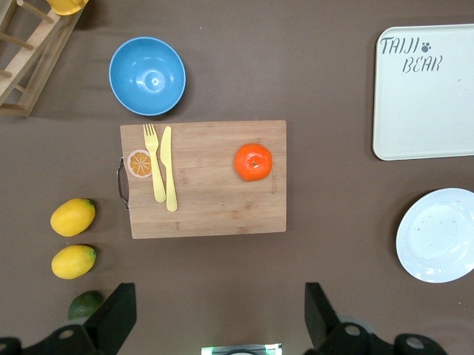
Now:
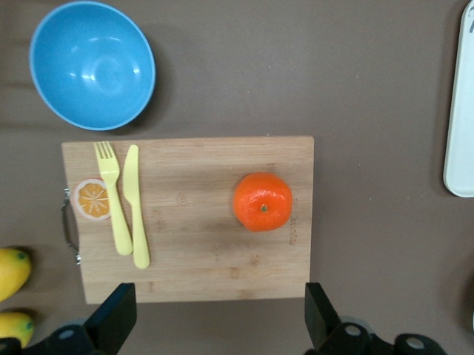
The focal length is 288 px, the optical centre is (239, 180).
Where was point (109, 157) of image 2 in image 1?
[151, 135]
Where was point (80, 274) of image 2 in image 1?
[128, 217]
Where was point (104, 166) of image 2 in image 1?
[148, 141]
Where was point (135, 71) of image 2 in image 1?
[171, 78]
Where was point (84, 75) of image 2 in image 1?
[137, 81]
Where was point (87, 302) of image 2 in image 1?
[133, 237]
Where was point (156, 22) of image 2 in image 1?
[183, 47]
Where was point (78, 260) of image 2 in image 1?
[128, 207]
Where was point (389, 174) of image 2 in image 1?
[337, 145]
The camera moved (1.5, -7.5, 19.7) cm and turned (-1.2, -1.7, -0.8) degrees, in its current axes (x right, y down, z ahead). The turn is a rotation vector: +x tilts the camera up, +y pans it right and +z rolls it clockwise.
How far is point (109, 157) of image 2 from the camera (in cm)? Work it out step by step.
Same point in image 1: (151, 135)
Lens distortion: small
Corrected for the turn = (151, 135) rotated by (1.2, 1.7, 0.8) degrees = (161, 128)
Parallax in x = 161 − 109 = 52 px
Pixels from centre = 161 − 239 = -78 px
Depth = (focal length × move right − pixels from centre × move ahead) / parallax = (288 × 1.5 − (-78) × 19.7) / 52 = (432 − (-1536.6)) / 52 = 1968.6 / 52 = 37.9 cm
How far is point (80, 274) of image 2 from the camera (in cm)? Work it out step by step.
Same point in image 1: (128, 217)
Lens distortion: small
Corrected for the turn = (128, 217) rotated by (1.2, 1.7, 0.8) degrees = (138, 209)
Parallax in y = 209 − 274 = -65 px
Pixels from centre = 209 − 180 = 29 px
Depth = (focal length × move down − pixels from centre × move ahead) / parallax = (288 × (-7.5) − 29 × 19.7) / (-65) = (-2160 − 571.3) / (-65) = -2731.3 / (-65) = 42.0 cm
